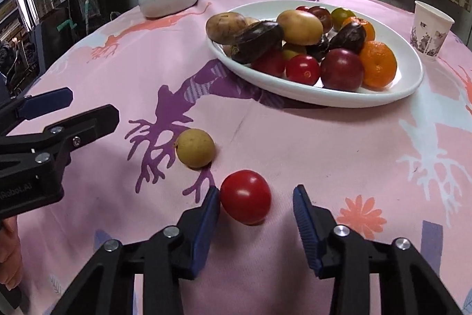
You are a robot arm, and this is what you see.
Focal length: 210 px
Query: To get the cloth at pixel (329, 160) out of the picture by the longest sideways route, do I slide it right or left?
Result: left
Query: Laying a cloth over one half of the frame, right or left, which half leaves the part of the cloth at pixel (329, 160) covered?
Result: right
